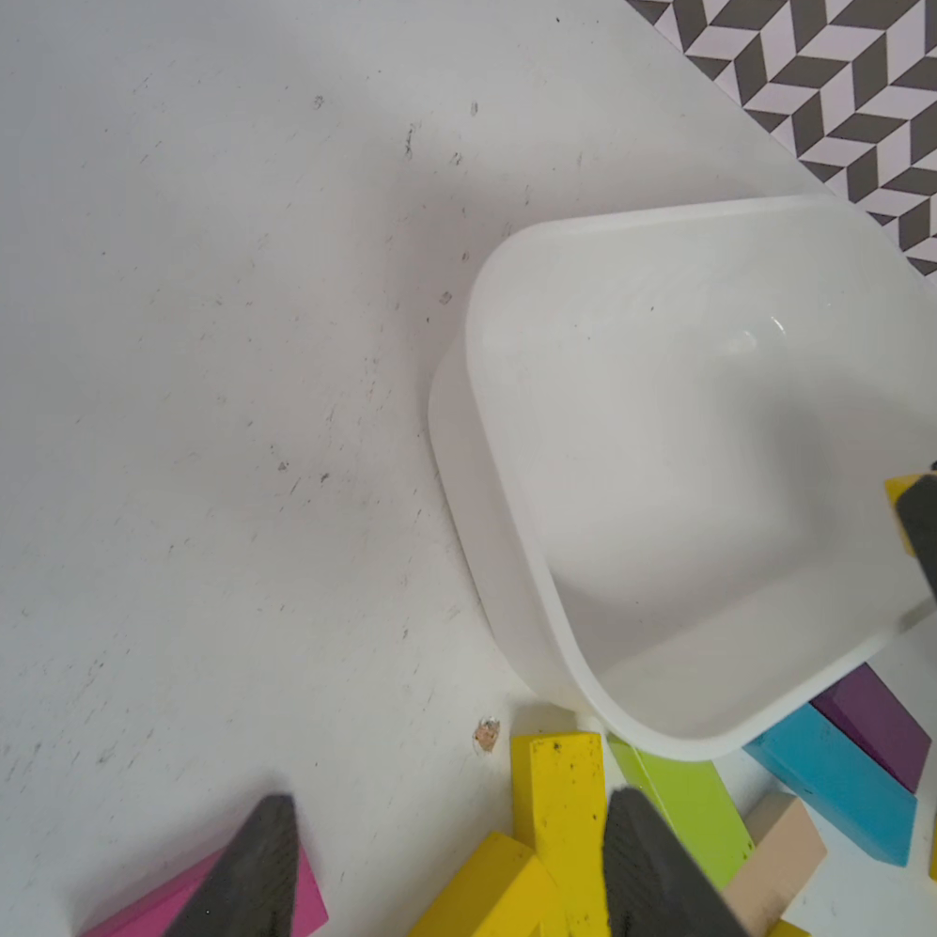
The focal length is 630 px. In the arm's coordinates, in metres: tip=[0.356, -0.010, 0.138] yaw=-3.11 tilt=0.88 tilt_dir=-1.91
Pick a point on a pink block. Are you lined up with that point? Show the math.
Pink block: at (113, 933)
Going straight down, the gripper lands at: (264, 738)
Gap right in the picture ≈ -0.038 m
Gap up in the picture ≈ -0.042 m
Picture right, in the arm's axes = (cos(yaw), sin(yaw)) = (cos(-3.11), sin(-3.11)) = (-1.000, -0.032)
Picture up, in the arm's axes = (-sin(yaw), cos(yaw)) = (0.032, -1.000)
Move = gap right · picture right + gap up · picture up = -0.038 · (-1.000, -0.032) + (-0.042) · (0.032, -1.000) = (0.037, 0.043) m
New position = tip + move = (0.356, -0.010) + (0.037, 0.043) = (0.393, 0.033) m
Distance to move = √(0.037² + 0.043²) = 0.057 m
Lined up (within 0.02 m)? 0.057 ≥ 0.02, so no
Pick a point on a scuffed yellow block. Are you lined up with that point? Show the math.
Scuffed yellow block: at (476, 926)
Going straight down, the gripper lands at: (264, 738)
Gap right in the picture ≈ 0.066 m
Gap up in the picture ≈ -0.051 m
Picture right, in the arm's axes = (cos(yaw), sin(yaw)) = (cos(-3.11), sin(-3.11)) = (-1.000, -0.032)
Picture up, in the arm's axes = (-sin(yaw), cos(yaw)) = (0.032, -1.000)
Move = gap right · picture right + gap up · picture up = 0.066 · (-1.000, -0.032) + (-0.051) · (0.032, -1.000) = (-0.068, 0.049) m
New position = tip + move = (0.356, -0.010) + (-0.068, 0.049) = (0.288, 0.039) m
Distance to move = √((-0.068)² + 0.049²) = 0.084 m
Lined up (within 0.02 m)? 0.084 ≥ 0.02, so no
